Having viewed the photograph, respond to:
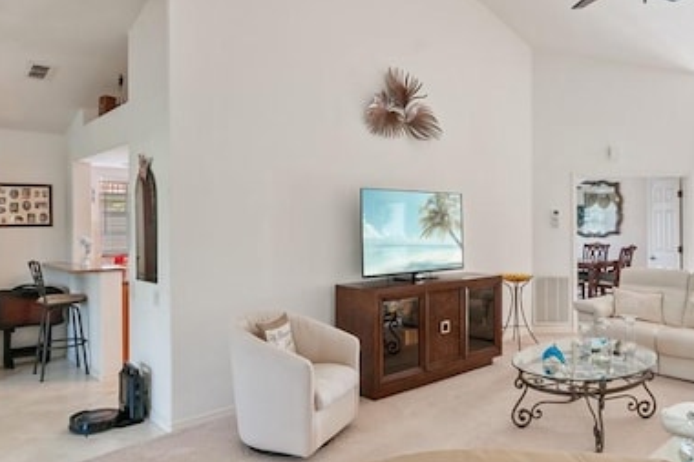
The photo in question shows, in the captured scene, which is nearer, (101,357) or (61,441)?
(61,441)

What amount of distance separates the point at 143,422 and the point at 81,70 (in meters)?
3.18

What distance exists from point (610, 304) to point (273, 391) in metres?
3.50

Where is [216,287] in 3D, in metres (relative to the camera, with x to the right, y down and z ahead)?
(-0.92, 0.40, 3.95)

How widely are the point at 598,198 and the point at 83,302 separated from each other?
801cm

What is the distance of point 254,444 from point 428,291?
1894 mm

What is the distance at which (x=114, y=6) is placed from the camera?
159 inches

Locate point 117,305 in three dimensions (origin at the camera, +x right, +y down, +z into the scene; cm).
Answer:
(-211, 69, 518)

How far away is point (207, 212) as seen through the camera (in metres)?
3.89

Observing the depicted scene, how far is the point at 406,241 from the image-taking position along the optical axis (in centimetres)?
481

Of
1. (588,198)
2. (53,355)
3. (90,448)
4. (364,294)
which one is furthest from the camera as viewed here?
(588,198)

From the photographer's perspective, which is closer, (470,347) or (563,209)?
(470,347)

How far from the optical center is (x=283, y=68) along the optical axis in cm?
428

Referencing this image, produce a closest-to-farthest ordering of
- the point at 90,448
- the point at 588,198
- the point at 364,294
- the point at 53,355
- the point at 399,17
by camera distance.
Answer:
the point at 90,448 → the point at 364,294 → the point at 399,17 → the point at 53,355 → the point at 588,198

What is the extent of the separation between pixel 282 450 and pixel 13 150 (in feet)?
15.1

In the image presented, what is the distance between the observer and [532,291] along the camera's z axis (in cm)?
646

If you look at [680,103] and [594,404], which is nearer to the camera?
[594,404]

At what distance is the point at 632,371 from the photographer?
3.24m

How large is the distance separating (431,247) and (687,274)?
2403mm

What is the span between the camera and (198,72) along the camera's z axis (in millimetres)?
3826

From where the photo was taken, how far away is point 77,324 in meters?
5.74

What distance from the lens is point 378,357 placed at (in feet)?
13.9

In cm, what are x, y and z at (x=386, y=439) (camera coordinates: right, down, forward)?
(27, 134, 350)
